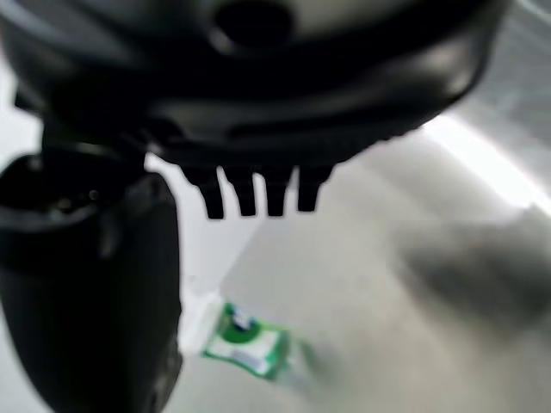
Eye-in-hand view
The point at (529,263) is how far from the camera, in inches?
Around 7.9 in
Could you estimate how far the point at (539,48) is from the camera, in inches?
Around 7.3 in
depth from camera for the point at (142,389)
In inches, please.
Around 3.1 in
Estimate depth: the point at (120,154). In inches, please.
Around 2.5 in
